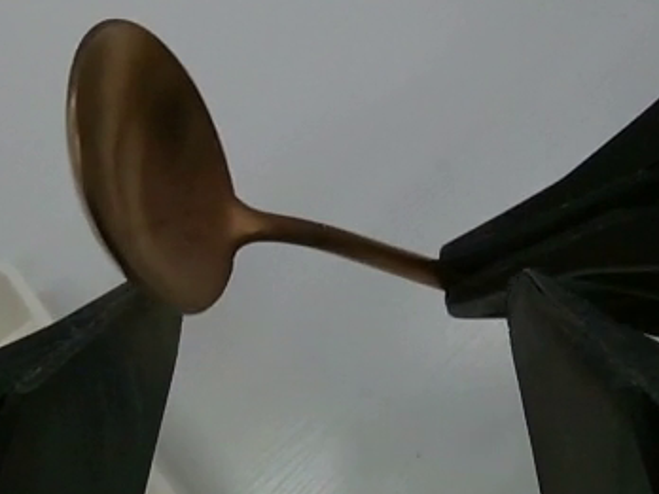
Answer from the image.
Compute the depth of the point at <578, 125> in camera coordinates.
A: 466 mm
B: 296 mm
A
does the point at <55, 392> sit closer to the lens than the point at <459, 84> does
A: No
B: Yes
B
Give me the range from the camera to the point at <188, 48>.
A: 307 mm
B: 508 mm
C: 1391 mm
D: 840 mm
B
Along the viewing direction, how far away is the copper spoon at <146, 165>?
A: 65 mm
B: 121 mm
B
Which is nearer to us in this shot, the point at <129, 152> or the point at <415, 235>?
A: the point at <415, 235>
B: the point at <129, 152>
B
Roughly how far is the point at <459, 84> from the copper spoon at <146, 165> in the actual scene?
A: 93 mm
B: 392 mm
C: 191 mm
B
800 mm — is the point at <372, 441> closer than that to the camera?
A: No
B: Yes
B
